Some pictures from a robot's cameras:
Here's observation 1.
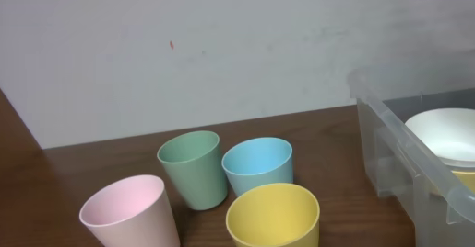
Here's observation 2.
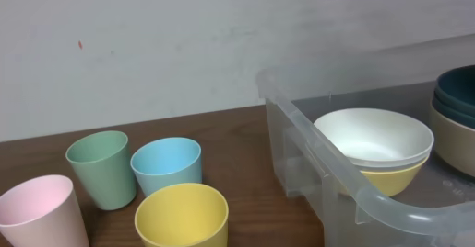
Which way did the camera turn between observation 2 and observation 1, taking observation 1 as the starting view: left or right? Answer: right
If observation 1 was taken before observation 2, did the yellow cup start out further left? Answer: no
